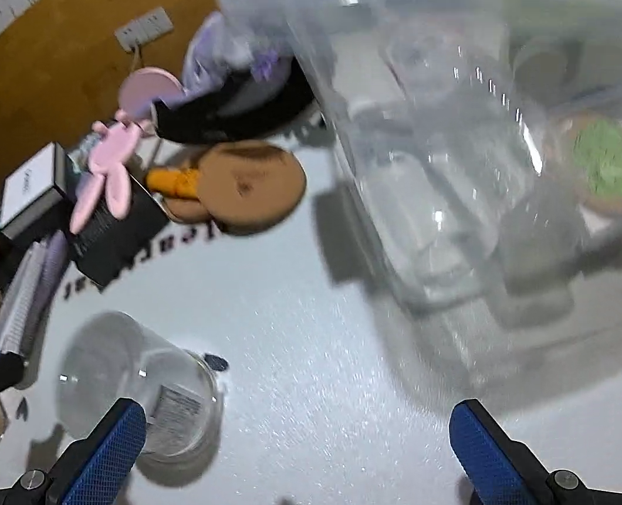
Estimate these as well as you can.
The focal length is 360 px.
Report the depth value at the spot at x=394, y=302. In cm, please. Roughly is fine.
Approx. 24 cm.

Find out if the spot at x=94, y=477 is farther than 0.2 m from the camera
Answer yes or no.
No.

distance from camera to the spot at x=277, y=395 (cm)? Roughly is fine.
Approx. 22 cm.

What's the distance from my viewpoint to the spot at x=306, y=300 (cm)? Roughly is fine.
Approx. 26 cm.

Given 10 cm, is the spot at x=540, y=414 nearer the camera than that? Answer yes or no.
No.

